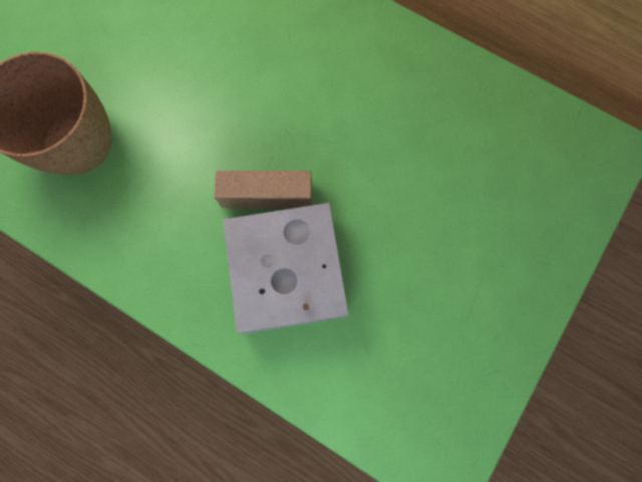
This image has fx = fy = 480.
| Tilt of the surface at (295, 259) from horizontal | 0 degrees |
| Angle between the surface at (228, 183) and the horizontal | 0 degrees |
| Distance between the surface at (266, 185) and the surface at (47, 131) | 0.340 m |
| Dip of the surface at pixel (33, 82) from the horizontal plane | 84 degrees |
